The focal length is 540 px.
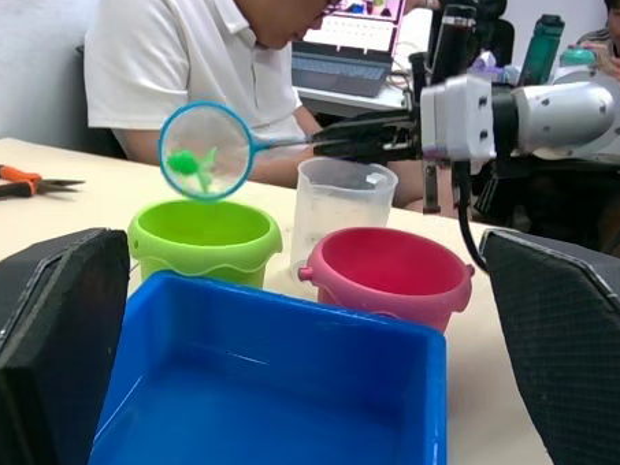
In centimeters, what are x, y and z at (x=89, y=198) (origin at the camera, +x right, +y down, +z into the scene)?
(-27.1, -4.1, 64.1)

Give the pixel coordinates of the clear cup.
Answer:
(340, 204)

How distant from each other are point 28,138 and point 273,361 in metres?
0.713

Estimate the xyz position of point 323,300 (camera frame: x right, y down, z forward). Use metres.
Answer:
(0.008, 0.046, 0.363)

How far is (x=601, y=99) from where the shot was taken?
38.2cm

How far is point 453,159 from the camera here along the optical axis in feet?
1.207

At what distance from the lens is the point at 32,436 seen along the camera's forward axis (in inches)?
2.31

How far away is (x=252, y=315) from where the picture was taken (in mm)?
348

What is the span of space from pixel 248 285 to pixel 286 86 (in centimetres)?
73.9

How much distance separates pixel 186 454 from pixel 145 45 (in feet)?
2.277

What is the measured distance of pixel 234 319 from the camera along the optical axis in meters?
0.351

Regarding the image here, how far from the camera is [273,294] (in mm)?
349

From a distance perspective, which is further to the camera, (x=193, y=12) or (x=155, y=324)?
(x=193, y=12)

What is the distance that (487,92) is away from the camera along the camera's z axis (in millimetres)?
360

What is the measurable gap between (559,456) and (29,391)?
0.236ft

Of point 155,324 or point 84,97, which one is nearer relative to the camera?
point 155,324

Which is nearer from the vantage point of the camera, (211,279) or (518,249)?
(518,249)

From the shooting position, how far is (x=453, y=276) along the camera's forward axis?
1.217 ft
